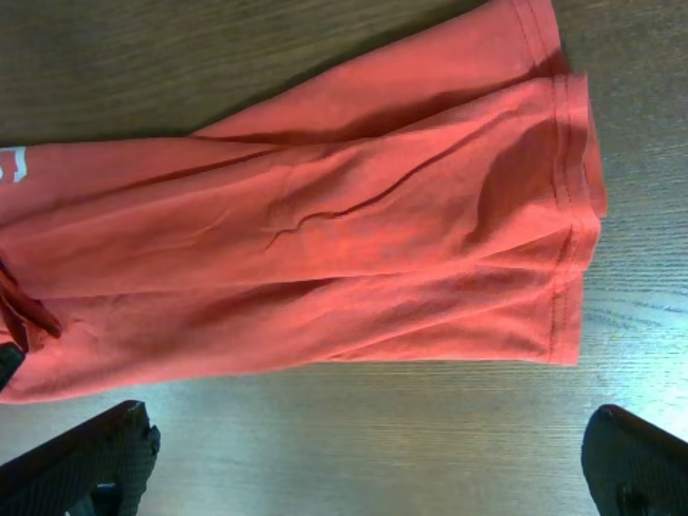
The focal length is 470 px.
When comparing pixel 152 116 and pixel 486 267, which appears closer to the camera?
pixel 486 267

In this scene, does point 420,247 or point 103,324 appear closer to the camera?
point 420,247

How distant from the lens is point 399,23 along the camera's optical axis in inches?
9.40

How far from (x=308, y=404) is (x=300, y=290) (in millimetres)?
101

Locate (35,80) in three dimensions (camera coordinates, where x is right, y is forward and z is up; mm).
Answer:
(-205, 318, 118)

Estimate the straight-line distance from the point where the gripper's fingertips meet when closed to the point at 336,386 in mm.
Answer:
241

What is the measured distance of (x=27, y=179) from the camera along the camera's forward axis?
33.0 cm

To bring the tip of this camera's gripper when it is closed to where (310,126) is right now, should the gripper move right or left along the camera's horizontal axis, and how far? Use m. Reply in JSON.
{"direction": "left", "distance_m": 0.023}

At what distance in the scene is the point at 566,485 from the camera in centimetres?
30.0

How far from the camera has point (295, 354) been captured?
30.8 centimetres

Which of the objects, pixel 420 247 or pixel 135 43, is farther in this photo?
pixel 135 43

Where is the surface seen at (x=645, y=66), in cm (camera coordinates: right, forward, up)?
(14.4, 21.2, 9.1)

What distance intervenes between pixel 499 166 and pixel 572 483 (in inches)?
8.64

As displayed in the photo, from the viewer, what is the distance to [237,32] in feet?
0.87

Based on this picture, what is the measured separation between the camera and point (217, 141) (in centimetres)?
28.1

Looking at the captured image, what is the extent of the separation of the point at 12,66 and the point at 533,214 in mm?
345

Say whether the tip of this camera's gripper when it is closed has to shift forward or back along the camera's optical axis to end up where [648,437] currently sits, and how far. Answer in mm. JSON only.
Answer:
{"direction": "back", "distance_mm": 21}

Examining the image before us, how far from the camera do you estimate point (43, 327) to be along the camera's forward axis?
36.7 centimetres

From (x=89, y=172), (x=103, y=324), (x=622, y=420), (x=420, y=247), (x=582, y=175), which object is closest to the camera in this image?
(x=622, y=420)

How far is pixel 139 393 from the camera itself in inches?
15.45

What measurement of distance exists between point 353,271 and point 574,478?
203 mm

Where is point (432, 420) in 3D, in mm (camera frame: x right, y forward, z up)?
(61, 314, -111)

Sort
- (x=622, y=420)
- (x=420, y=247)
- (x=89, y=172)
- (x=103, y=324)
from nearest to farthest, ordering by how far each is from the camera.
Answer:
1. (x=622, y=420)
2. (x=420, y=247)
3. (x=89, y=172)
4. (x=103, y=324)

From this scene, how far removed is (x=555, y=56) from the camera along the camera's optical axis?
0.21 meters

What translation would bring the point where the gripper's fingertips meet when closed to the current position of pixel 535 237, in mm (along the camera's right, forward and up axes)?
(88, 127, 45)

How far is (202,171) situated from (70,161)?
0.10 m

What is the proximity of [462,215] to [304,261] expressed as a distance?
0.09 meters
